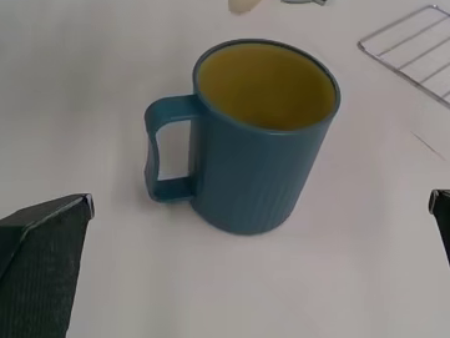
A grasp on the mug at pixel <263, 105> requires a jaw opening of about 9 centimetres.
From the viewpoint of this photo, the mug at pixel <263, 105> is 31 centimetres away.
